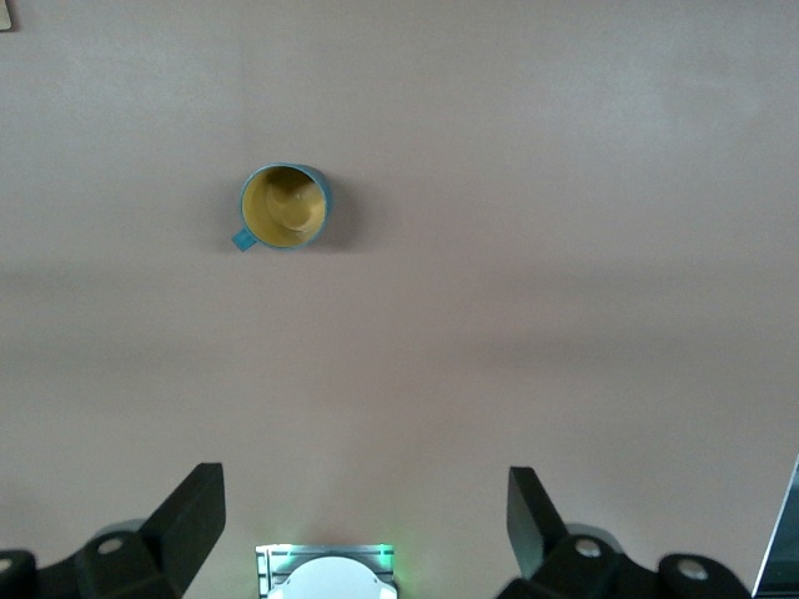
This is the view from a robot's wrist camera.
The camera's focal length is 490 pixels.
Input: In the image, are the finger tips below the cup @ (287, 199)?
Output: Yes.
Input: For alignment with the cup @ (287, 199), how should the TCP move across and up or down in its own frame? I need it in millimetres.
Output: Go 115 millimetres to the left and 130 millimetres up.
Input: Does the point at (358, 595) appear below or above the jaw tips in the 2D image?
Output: In the 2D image, the point at (358, 595) is below the jaw tips.
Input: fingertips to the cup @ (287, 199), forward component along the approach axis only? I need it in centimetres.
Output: Approximately 40.0 centimetres.
